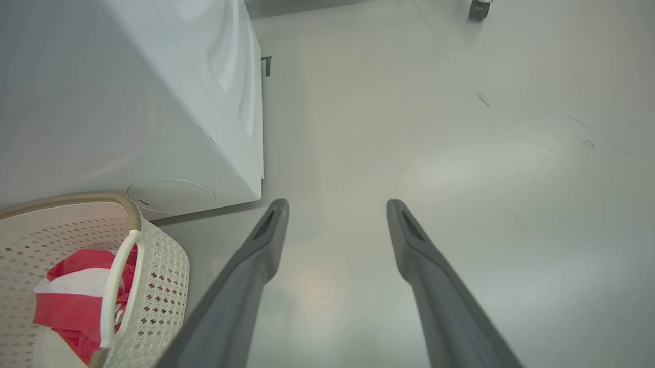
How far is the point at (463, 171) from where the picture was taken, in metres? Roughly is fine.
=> 0.45 metres
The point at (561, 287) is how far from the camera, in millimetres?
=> 337 millimetres
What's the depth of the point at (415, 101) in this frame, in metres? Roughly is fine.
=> 0.55 metres
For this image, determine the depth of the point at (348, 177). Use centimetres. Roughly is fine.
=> 47 centimetres
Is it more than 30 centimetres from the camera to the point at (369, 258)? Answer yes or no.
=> Yes
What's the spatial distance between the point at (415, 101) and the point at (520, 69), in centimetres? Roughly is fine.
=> 27 centimetres
